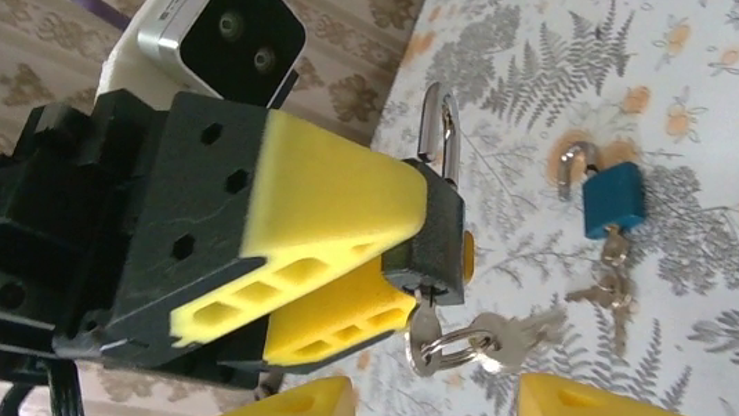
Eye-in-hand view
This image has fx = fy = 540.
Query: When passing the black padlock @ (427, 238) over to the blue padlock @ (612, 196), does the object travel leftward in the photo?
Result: no
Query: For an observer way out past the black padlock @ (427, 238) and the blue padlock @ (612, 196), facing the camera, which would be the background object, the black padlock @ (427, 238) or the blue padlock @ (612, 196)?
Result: the black padlock
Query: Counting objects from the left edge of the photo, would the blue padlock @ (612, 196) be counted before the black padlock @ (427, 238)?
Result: no
